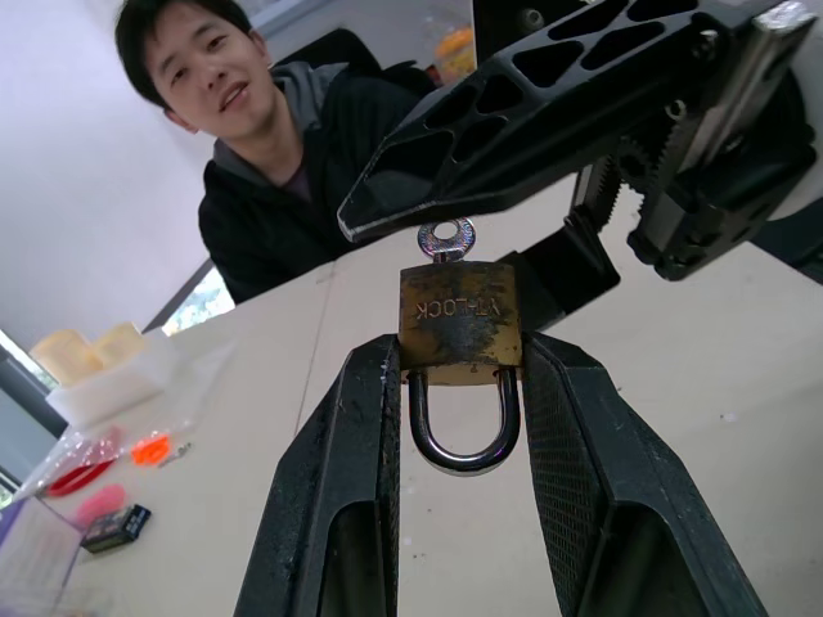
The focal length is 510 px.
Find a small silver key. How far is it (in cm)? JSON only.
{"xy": [450, 243], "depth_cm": 10.7}
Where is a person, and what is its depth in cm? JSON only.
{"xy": [278, 192], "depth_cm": 84.2}
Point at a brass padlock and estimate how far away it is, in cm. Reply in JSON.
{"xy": [458, 328], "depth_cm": 9.7}
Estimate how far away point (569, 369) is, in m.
0.08
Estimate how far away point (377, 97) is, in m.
0.82
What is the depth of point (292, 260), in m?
0.87
